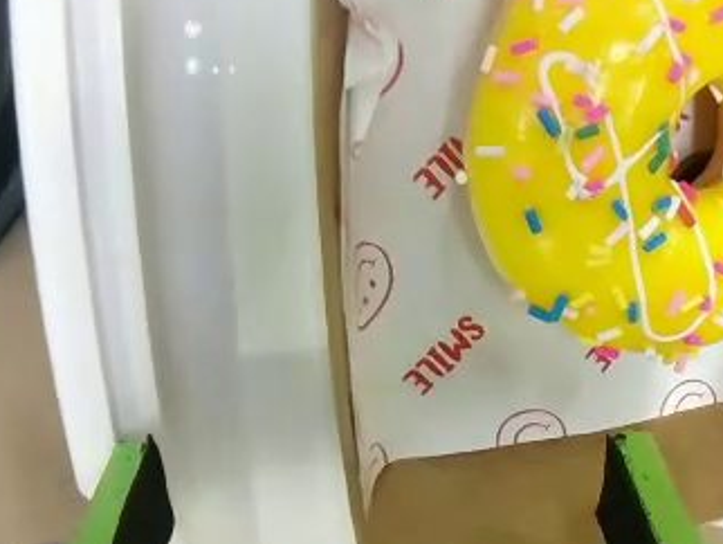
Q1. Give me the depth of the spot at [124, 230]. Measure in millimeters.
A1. 135

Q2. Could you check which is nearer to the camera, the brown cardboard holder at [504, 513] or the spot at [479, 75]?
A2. spot at [479, 75]

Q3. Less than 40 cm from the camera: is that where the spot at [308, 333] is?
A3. Yes

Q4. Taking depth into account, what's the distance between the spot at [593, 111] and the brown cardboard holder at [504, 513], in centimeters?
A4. 9.1

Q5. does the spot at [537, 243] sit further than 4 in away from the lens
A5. Yes

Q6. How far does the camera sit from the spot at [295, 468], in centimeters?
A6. 18.1

